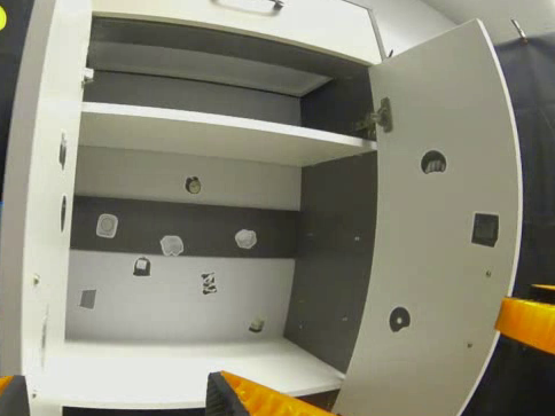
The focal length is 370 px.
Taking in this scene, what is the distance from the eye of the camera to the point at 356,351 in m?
0.586

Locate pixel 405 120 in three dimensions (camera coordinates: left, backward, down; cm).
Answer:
(-21.2, -54.3, -14.4)

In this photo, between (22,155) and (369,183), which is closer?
(22,155)

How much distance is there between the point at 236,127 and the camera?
519 millimetres

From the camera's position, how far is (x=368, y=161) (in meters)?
0.645

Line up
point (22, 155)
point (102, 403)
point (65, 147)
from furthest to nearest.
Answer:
point (102, 403) > point (65, 147) > point (22, 155)

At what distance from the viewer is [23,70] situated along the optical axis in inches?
6.05

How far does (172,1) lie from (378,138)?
402 millimetres

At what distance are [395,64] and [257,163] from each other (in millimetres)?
409

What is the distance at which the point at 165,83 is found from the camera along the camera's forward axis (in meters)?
0.727

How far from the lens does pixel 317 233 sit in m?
0.801

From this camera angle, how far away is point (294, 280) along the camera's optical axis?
86.5 centimetres

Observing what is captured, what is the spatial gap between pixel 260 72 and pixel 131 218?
1.419ft

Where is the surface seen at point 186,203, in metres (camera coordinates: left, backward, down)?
(0.191, -0.752, -0.011)

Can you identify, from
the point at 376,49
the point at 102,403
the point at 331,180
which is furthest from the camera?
the point at 331,180

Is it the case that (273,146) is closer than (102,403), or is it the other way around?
(102,403)

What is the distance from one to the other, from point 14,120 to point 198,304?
67.9 cm

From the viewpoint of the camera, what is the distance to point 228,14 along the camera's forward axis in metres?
0.494

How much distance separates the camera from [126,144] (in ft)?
2.087

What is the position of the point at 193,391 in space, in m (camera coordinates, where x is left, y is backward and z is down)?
(0.104, -0.508, 0.328)

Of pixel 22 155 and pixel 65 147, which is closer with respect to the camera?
pixel 22 155

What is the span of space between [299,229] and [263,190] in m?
0.136

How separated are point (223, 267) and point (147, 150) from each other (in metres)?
0.329
